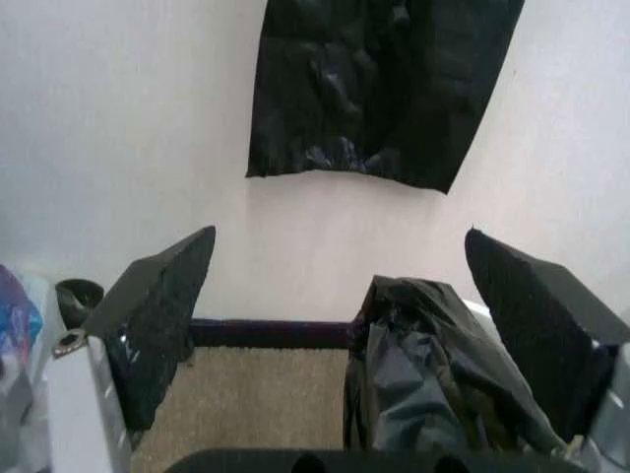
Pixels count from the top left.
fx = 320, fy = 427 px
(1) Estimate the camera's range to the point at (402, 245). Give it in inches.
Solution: The camera is 22.3 in from the point at (402, 245).
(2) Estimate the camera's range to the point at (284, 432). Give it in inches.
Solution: The camera is 20.8 in from the point at (284, 432).
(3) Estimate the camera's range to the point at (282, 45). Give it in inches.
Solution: The camera is 12.7 in from the point at (282, 45).
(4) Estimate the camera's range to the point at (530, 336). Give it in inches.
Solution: The camera is 3.5 in from the point at (530, 336).
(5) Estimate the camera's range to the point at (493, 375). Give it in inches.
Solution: The camera is 10.7 in from the point at (493, 375).
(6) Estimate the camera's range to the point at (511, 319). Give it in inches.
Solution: The camera is 3.8 in from the point at (511, 319).
